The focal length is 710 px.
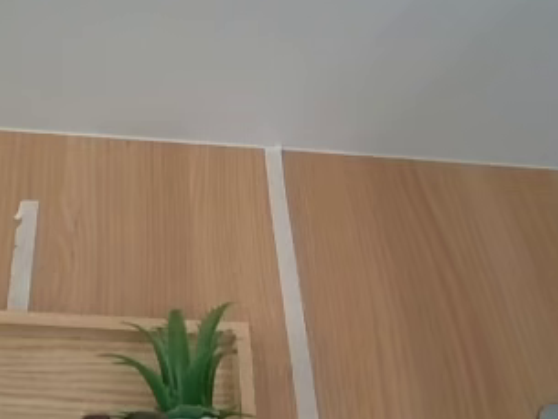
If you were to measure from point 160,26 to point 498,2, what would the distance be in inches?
7.61

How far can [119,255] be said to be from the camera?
1.403 feet

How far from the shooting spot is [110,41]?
16.27 inches

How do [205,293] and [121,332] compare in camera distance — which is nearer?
[121,332]

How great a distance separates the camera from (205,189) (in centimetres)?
47.4

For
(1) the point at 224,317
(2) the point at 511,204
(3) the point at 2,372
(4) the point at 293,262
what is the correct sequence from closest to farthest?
(3) the point at 2,372
(1) the point at 224,317
(4) the point at 293,262
(2) the point at 511,204

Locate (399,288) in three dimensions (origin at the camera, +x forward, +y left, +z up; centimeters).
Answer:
(46.3, -7.6, -5.1)

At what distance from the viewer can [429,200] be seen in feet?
1.689

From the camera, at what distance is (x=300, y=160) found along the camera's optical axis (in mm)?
510

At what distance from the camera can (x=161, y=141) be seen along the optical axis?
0.491 metres

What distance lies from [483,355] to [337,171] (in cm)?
15.9

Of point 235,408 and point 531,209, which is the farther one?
point 531,209

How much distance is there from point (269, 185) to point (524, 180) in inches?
7.78

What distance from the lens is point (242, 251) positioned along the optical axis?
1.480 ft

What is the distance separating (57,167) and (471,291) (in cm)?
28.2

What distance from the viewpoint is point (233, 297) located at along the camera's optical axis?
0.430 meters

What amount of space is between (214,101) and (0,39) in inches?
5.43

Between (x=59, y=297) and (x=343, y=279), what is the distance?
0.177 meters

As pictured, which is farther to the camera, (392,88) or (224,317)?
(392,88)

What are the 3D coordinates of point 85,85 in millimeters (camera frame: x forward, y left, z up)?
(441, 122, 78)

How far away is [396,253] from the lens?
479mm

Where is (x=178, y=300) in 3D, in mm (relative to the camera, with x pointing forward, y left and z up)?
(419, 60, -55)

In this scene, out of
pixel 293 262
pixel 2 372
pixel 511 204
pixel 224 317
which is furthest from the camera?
pixel 511 204
